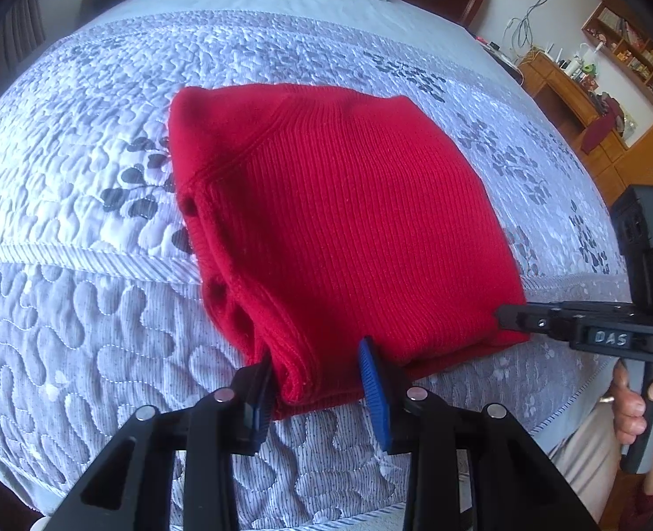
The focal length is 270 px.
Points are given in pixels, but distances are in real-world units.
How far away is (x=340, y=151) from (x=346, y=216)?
5.0 centimetres

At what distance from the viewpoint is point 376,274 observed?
14.5 cm

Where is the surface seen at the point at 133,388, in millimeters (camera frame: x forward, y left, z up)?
(101, 98, -62)

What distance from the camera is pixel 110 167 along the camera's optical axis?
0.495 feet

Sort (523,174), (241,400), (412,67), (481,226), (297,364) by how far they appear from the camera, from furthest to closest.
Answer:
(412,67) > (523,174) > (481,226) > (297,364) > (241,400)

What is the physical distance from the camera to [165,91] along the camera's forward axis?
0.213m

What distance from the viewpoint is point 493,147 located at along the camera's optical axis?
36.5 centimetres

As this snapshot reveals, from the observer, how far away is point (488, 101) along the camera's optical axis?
18.51 inches

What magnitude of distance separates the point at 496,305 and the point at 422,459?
151mm

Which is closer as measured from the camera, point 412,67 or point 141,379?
point 141,379

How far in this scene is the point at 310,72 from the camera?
1.026 feet

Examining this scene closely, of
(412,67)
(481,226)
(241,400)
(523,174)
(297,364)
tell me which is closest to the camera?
(241,400)

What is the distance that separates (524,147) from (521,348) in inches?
17.34

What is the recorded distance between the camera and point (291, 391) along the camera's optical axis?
10.2 cm

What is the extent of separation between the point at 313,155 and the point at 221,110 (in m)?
0.078

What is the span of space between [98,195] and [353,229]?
182 mm

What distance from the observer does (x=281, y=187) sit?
146 millimetres

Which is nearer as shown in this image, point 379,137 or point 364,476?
point 364,476

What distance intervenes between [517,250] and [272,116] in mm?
279

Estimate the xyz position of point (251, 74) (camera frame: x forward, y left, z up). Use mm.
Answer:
(265, 91, 237)

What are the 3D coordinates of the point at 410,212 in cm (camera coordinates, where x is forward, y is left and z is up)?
(16.5, -5.4, 3.4)

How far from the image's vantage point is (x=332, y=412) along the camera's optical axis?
0.433 ft

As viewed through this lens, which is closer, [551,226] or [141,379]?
[141,379]
